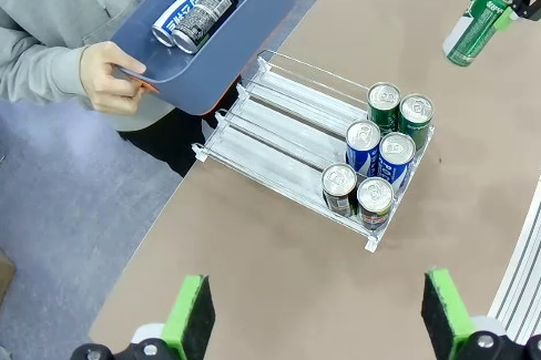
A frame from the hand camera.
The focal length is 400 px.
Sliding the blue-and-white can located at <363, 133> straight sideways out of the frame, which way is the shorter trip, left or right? right
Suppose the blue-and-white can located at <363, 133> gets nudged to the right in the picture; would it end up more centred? no
